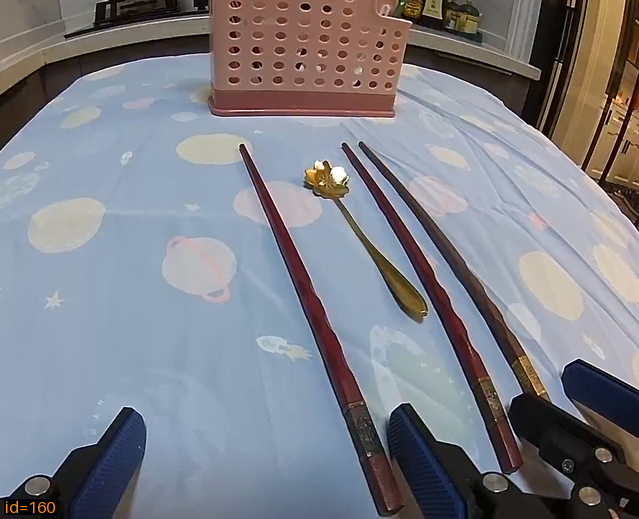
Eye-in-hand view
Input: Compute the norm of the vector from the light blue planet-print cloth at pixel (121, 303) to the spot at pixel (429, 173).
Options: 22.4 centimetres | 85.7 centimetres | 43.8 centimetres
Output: 22.4 centimetres
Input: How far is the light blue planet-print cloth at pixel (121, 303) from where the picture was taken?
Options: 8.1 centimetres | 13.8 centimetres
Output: 13.8 centimetres
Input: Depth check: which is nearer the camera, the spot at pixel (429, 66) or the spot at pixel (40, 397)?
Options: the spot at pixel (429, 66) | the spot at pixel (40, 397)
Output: the spot at pixel (40, 397)
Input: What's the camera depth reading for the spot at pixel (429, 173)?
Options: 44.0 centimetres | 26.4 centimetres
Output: 26.4 centimetres
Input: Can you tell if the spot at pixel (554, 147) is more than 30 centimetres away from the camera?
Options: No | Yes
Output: Yes
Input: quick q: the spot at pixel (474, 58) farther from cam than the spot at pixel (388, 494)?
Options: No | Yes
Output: Yes
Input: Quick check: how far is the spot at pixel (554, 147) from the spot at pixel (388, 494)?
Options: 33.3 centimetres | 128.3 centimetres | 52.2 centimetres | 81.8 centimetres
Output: 52.2 centimetres
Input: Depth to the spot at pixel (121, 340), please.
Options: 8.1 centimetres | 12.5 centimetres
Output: 12.5 centimetres
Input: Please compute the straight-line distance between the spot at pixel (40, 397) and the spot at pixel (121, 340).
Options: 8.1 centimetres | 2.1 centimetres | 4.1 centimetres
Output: 4.1 centimetres
